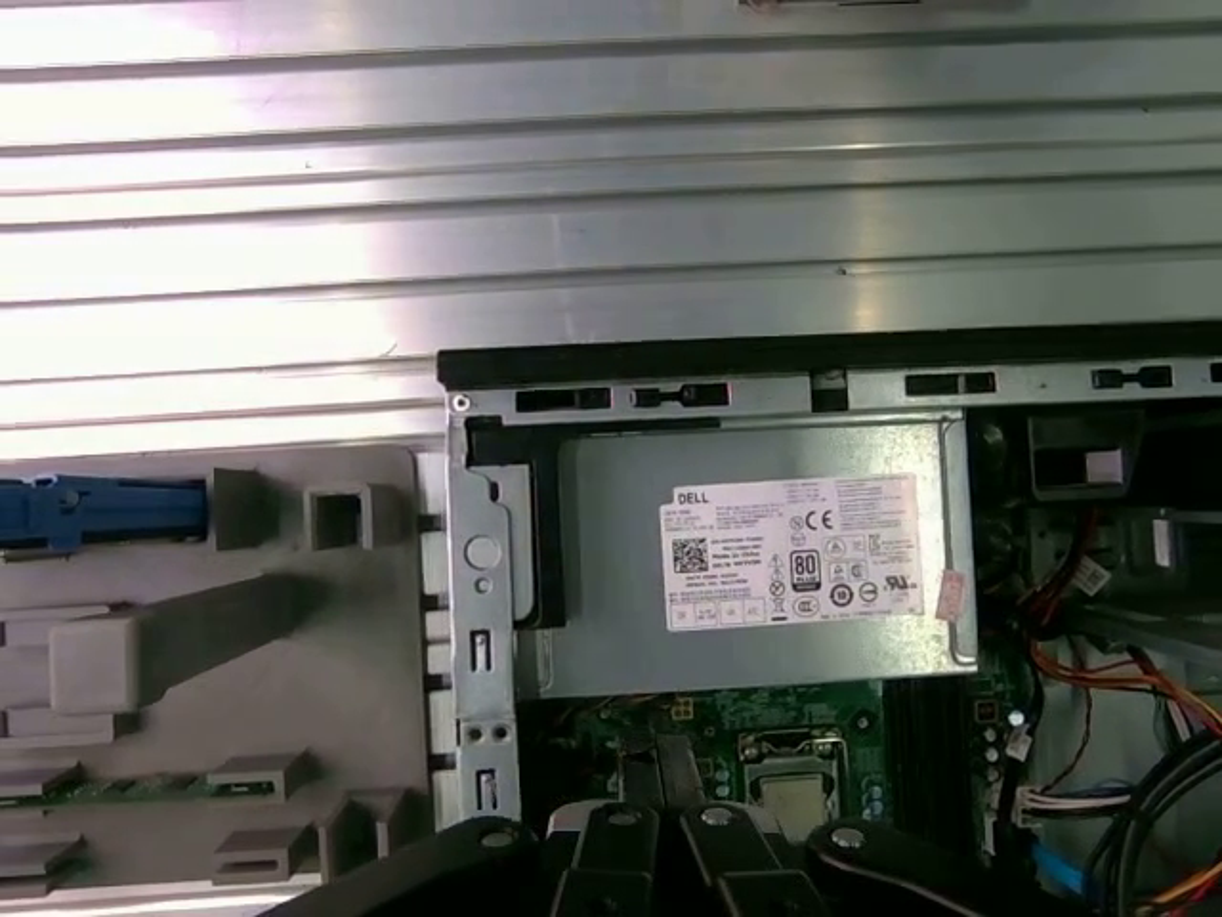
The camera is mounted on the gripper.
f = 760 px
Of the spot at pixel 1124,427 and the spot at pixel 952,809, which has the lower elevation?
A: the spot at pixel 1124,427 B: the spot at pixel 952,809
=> B
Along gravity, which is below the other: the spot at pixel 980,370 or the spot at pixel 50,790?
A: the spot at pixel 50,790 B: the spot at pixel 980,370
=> A
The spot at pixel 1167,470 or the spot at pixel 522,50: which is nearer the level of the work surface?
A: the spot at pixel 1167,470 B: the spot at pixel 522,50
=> B
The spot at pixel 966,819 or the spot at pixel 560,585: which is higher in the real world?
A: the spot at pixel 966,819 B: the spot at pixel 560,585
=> B
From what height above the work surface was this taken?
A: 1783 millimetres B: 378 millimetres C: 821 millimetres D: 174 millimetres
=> B
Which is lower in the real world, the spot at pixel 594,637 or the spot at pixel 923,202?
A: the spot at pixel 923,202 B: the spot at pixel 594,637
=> A
